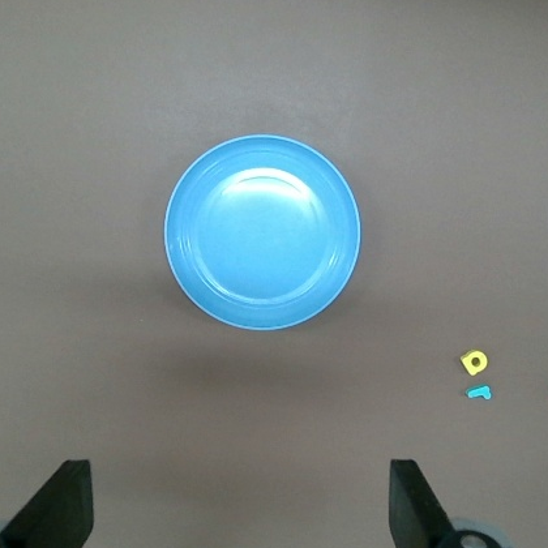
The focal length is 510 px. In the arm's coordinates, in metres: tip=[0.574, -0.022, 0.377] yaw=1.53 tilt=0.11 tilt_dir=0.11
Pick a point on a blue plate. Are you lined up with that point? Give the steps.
Blue plate: pixel (262, 218)
Going straight down, the gripper lands at: (258, 268)
Gap right in the image ≈ 0.006 m
Gap up in the image ≈ 0.052 m
Image right, in the arm's axes = (cos(yaw), sin(yaw)) = (cos(1.53), sin(1.53)) = (0.041, 0.999)
Image up, in the arm's axes = (-sin(yaw), cos(yaw)) = (-0.999, 0.041)
Move = gap right × image right + gap up × image up = 0.006 × (0.041, 0.999) + 0.052 × (-0.999, 0.041) = (-0.052, 0.008) m
Goal = tip + move = (0.574, -0.022) + (-0.052, 0.008) = (0.522, -0.014) m
Distance to move = √((-0.052)² + 0.008²) = 0.053 m
Lined up (within 0.02 m)? 0.053 ≥ 0.02, so no
